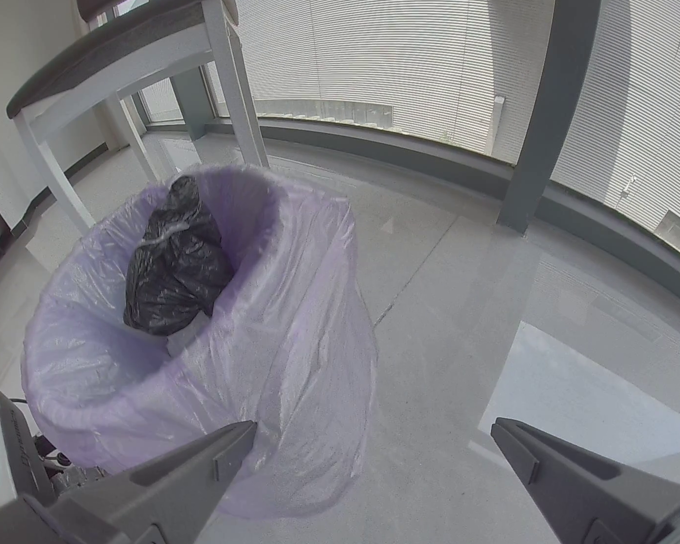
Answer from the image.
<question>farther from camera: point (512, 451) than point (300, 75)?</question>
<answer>No</answer>
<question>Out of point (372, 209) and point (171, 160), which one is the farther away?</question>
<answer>Point (171, 160)</answer>
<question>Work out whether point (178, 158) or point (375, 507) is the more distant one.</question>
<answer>Point (178, 158)</answer>
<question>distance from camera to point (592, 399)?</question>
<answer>21.3 centimeters</answer>
